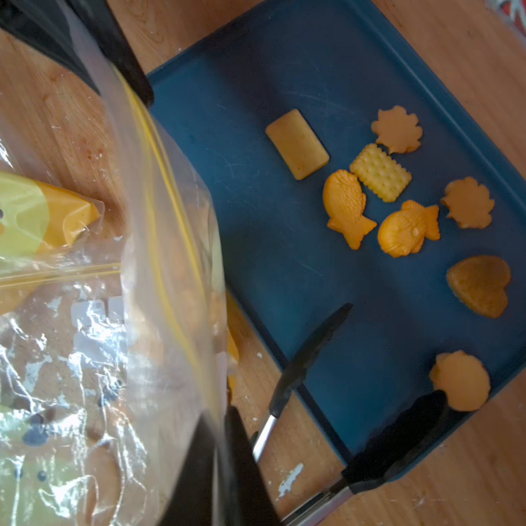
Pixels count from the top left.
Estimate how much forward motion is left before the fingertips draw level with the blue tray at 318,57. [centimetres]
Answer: 28.2cm.
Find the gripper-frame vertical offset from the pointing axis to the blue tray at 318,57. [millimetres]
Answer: Up 122mm.
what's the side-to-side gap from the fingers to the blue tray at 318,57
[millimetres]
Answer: Right 94mm.
